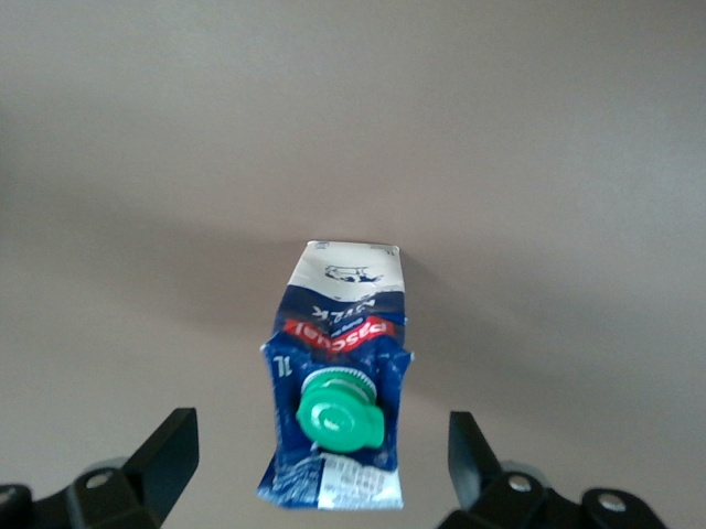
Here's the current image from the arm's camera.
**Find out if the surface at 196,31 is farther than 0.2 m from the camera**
yes

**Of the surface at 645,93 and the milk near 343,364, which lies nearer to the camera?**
That would be the milk near 343,364.

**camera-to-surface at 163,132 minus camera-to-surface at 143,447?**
0.206 m behind.

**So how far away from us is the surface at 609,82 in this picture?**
It's about 0.304 m away.

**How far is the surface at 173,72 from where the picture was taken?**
I'd estimate 0.315 m.

